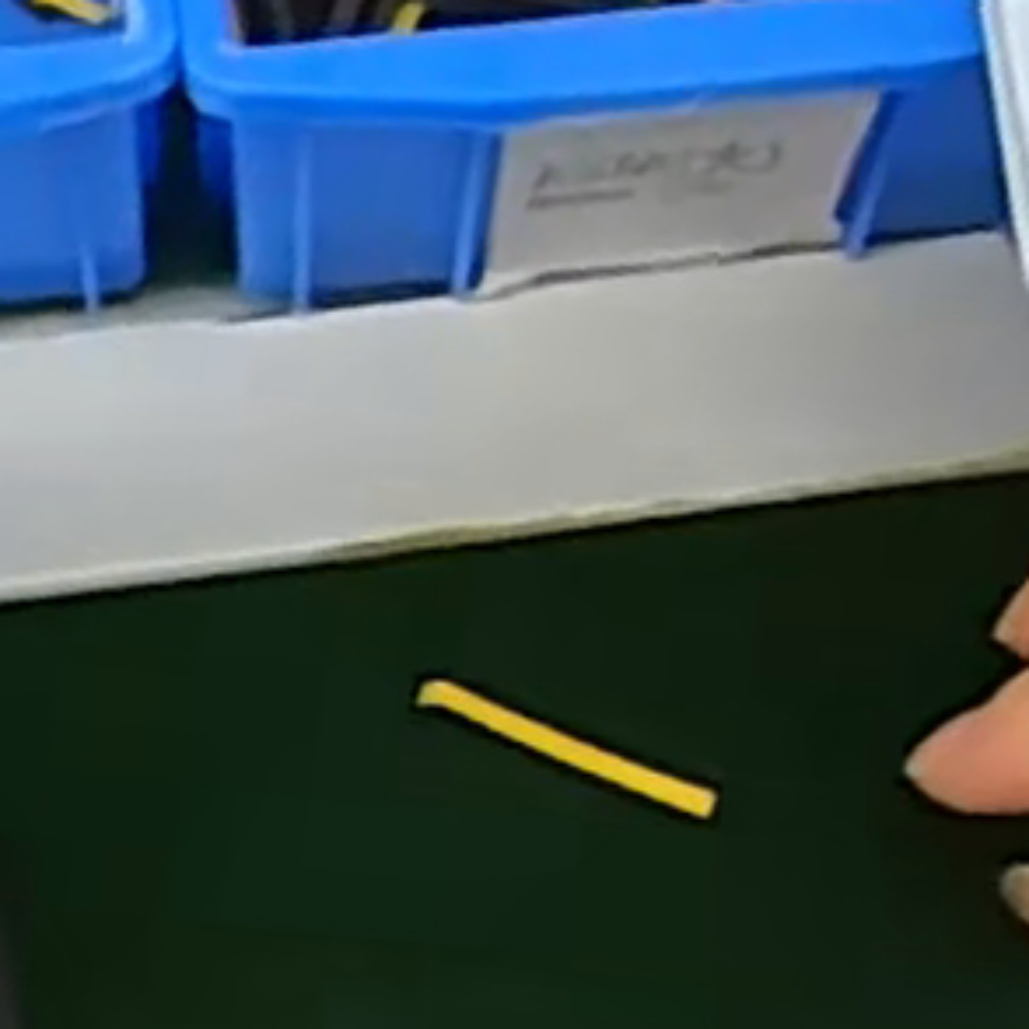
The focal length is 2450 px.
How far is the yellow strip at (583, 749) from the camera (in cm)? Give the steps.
Edges: (417, 688), (717, 812)
True span ~ 4.2 cm
Apparent span = sqrt((717 - 417)**2 + (812 - 688)**2) = 325 px
Depth = focal length * true span / apparent span = 2450 * 4.2 / 325 = 31.7 cm
